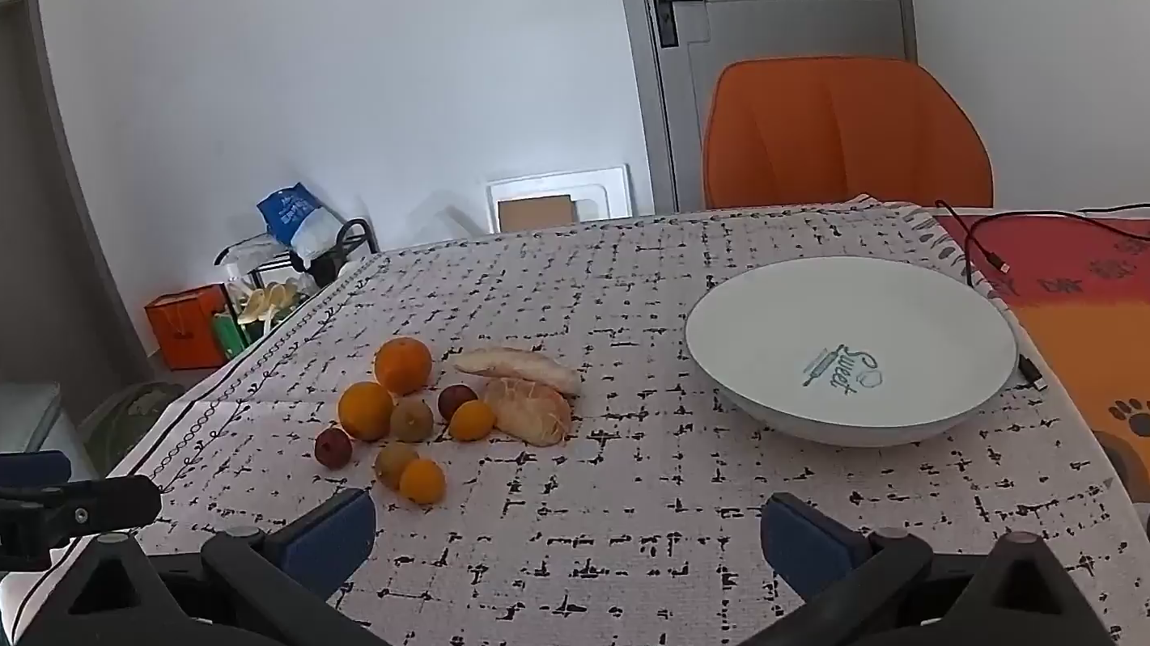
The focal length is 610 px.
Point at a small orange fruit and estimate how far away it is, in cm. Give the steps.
Pixel: (366, 406)
Edges: (359, 439), (370, 381)
Size in the image = √((370 − 359)² + (439 − 381)²) = 59 px
True size ≈ 3.8 cm
Depth = focal length × true size ÷ size in the image = 610 × 3.8 ÷ 59 = 39.3 cm
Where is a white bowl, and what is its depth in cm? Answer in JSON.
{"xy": [838, 352], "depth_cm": 36.5}
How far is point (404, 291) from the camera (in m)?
0.611
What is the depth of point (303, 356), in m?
0.508
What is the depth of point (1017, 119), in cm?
98.5
